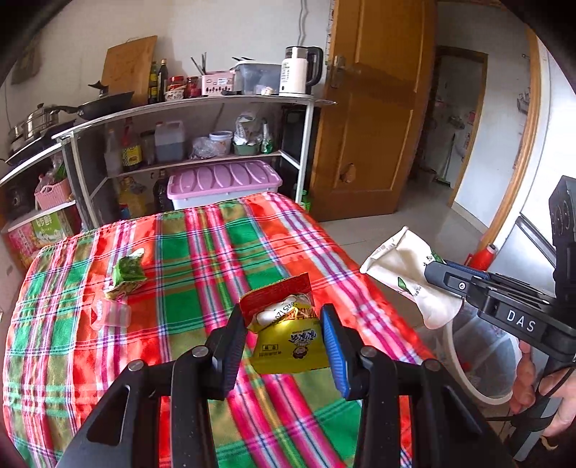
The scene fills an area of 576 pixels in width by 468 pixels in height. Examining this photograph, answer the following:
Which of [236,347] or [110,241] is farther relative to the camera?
[110,241]

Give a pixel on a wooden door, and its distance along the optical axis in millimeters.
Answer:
(374, 119), 1006 millimeters

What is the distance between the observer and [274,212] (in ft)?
1.299

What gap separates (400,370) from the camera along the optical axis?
0.066 metres

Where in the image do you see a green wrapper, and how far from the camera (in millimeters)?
[128, 269], 221 millimeters

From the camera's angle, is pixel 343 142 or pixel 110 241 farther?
pixel 343 142

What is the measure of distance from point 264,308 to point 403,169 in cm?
159.5

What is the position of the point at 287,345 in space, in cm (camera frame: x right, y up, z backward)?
(0.1, -4.5, -10.1)

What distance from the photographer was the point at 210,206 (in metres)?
0.388

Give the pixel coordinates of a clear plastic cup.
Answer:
(112, 313)

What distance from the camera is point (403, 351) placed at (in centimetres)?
20.6

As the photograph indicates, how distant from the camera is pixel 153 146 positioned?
890mm

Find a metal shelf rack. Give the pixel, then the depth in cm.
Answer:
(305,138), 87.2 cm

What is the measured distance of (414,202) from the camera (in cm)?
186.2

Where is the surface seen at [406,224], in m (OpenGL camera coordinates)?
(0.920, 0.206, -1.498)

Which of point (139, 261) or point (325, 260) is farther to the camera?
point (325, 260)

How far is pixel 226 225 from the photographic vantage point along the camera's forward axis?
35.4cm

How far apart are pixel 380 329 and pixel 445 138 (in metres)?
3.722

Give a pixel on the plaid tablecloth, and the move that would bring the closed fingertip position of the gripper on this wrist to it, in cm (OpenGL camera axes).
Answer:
[201,252], offset (-12.1, 3.4, -17.3)

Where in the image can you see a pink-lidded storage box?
(223, 180)

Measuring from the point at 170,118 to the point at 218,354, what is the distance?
1251 mm

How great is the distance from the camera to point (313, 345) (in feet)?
0.339

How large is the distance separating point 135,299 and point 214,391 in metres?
0.230
